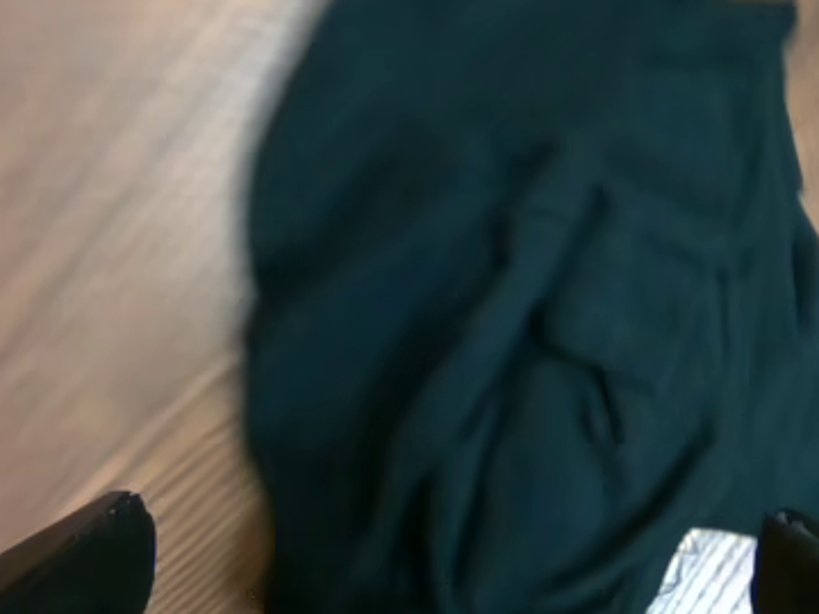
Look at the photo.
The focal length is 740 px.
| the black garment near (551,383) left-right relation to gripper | right |
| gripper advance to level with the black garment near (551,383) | 15.1 centimetres |
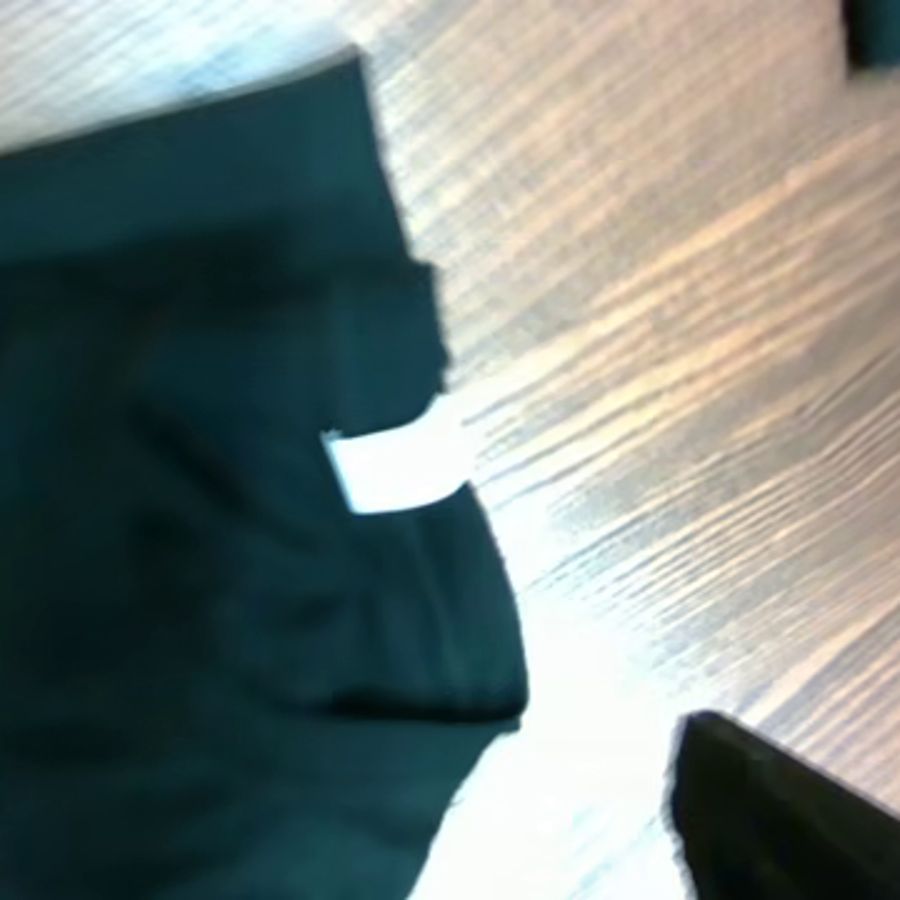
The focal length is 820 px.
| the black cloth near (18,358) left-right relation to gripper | left |
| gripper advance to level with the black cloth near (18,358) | 12.6 centimetres |
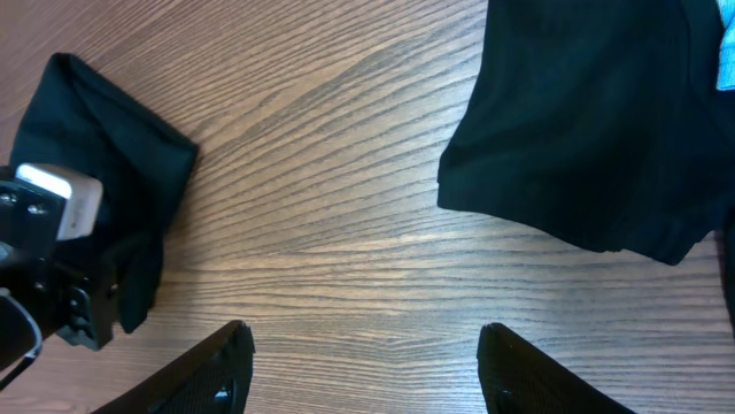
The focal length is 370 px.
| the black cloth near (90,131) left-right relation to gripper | left |
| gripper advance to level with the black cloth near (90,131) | 27.0 centimetres |
